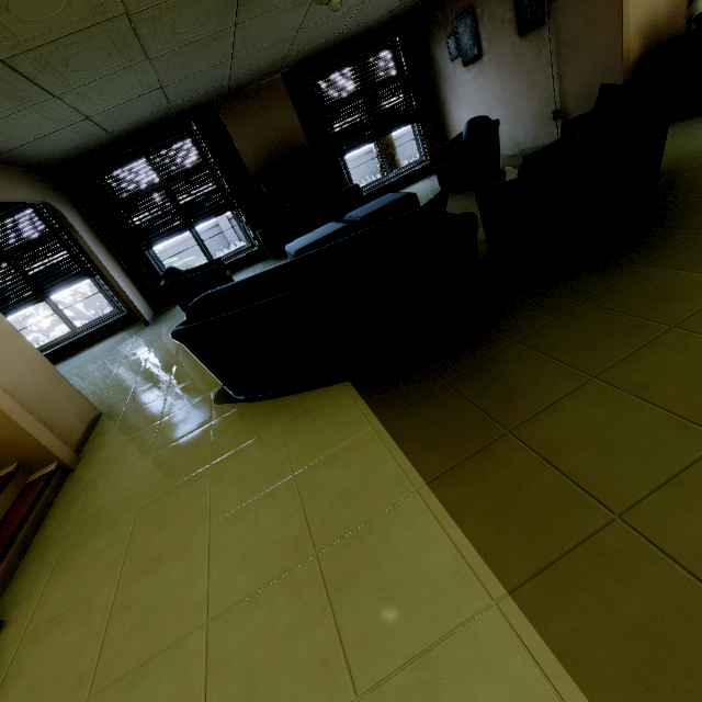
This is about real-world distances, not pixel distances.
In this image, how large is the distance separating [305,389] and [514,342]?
144 cm

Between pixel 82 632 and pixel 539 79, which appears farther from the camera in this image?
pixel 539 79

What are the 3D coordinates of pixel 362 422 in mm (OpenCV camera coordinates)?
(67, 417, 2039)

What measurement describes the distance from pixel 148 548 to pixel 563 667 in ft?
6.27

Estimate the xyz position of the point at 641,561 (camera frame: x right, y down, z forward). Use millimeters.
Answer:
(869, 629, 1051)

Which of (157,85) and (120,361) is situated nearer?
(157,85)

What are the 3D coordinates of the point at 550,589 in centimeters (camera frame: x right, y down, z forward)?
(61, 73, 108)

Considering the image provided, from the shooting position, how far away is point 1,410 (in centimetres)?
261

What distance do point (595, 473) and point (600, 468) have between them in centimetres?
3

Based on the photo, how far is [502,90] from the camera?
19.7ft

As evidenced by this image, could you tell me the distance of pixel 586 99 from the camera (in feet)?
16.1

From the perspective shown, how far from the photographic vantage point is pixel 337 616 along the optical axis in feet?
4.09

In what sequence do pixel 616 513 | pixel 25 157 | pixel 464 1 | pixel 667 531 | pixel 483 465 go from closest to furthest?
pixel 667 531, pixel 616 513, pixel 483 465, pixel 25 157, pixel 464 1

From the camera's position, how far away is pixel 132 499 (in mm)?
2297

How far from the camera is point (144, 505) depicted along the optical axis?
7.22ft

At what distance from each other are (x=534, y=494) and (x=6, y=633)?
2.64m

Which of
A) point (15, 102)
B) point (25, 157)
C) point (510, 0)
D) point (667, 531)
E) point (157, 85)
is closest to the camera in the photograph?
point (667, 531)

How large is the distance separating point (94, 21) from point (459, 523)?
423 cm

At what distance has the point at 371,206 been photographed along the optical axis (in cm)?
548

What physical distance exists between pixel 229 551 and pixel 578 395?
1785 mm

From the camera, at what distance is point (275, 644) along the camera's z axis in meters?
1.25

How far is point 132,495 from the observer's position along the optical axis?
2.34 meters

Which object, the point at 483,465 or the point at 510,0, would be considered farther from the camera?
the point at 510,0
